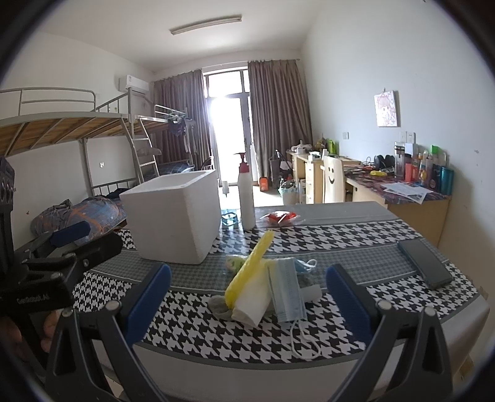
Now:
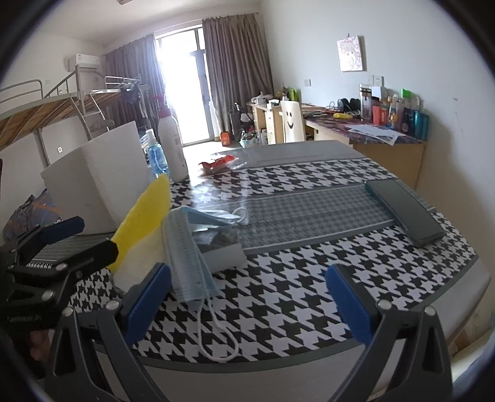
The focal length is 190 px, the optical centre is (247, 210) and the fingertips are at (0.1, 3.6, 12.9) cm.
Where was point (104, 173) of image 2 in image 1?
[196, 214]
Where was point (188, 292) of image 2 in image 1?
[288, 314]
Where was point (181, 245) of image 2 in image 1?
[286, 283]
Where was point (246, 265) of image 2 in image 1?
[319, 300]
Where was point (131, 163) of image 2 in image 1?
[212, 207]
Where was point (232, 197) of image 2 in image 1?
[300, 249]
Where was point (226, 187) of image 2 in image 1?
[293, 240]
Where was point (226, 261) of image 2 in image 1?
[309, 296]
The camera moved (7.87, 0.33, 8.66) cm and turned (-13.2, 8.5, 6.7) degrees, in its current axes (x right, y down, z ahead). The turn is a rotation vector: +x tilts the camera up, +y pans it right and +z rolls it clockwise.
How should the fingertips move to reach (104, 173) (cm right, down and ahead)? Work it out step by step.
Match in image 1: (196, 214)
Lens distortion: too large to triangulate
Estimated depth ≈ 21.2 cm
Right of the camera ≈ -20.5 cm
Down from the camera ≈ -5.4 cm
From the fingertips = (right, down, depth) − fingertips = (-20.5, -5.4, 21.2) − (0.1, 3.6, 12.9) = (-20.6, -9.0, 8.3) cm
Would closing now pinch that exact spot? no
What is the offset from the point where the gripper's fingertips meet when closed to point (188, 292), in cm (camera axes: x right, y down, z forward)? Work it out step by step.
Match in image 1: (288, 314)
Lens distortion: too large to triangulate
Estimated depth ≈ 14.0 cm
Right of the camera ≈ -4.8 cm
Down from the camera ≈ 6.6 cm
From the fingertips = (right, down, depth) − fingertips = (-4.8, 6.6, 14.0) − (0.1, 3.6, 12.9) = (-4.9, 3.0, 1.1) cm
Would closing now pinch that exact spot? no
